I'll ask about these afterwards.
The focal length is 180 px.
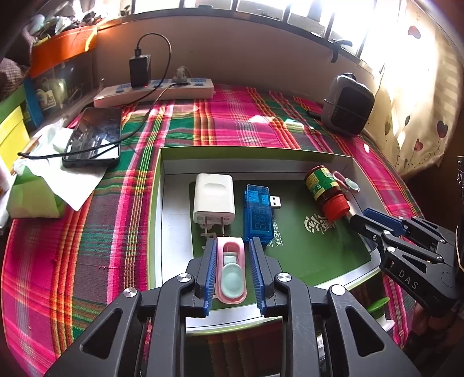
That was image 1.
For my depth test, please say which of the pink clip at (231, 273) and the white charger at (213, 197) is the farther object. The white charger lies farther out.
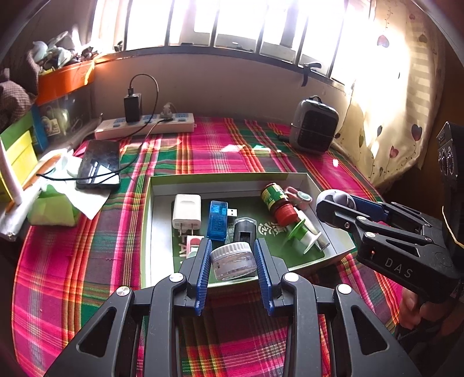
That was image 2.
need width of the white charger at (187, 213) Maybe 0.033 m.
